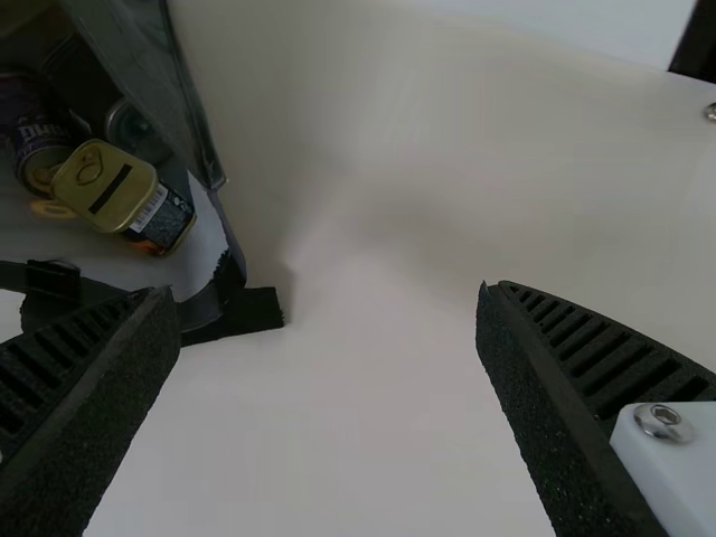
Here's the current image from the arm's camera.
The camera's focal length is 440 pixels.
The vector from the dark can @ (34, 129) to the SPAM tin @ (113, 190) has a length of 0.12 meters.
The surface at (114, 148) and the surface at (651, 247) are 0.36 meters apart.
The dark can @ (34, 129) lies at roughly 0.36 meters from the camera.
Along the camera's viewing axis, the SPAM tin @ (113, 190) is 0.31 meters out.
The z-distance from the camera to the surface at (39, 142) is 0.35 meters.
